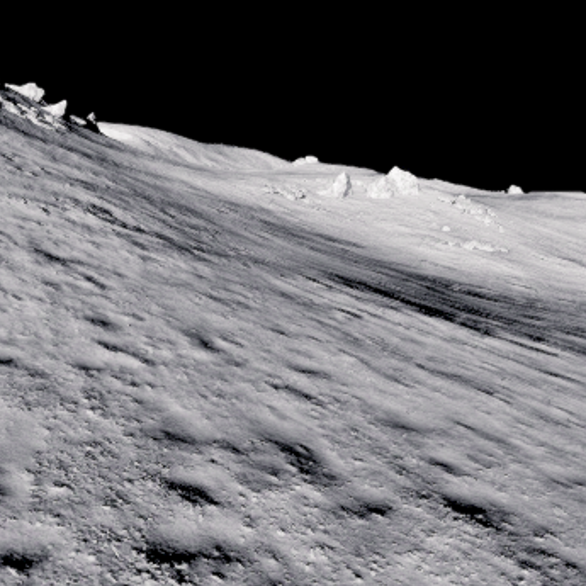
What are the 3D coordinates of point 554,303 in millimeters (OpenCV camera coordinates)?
(14234, 666, 32199)

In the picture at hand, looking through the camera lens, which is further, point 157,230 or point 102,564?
point 157,230

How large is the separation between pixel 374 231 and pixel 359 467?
38.3 meters

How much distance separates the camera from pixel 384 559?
586cm

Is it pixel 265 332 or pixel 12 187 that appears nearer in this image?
pixel 265 332

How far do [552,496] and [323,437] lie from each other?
340cm

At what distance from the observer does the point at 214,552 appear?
17.1 feet

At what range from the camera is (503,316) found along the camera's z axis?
23608mm

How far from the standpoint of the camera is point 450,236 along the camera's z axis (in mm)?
47510

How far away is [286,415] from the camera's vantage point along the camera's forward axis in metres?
8.57

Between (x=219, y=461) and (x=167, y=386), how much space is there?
204 cm

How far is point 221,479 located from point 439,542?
261 cm

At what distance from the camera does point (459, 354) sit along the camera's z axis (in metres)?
15.0

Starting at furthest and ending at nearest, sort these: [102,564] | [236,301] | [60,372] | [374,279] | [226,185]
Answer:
[226,185] > [374,279] > [236,301] > [60,372] > [102,564]

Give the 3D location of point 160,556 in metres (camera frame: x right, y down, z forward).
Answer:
(-1.28, 2.52, 4.97)

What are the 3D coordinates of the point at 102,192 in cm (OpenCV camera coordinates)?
(-916, -476, 2524)

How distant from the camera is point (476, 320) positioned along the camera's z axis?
20640 millimetres

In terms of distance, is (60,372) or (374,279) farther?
(374,279)

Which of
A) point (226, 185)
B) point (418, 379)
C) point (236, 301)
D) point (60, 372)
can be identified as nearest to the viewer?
point (60, 372)

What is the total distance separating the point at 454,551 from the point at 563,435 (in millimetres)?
5627

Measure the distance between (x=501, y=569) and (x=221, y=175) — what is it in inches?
1940

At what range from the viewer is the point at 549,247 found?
170 feet

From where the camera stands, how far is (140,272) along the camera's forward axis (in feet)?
46.9
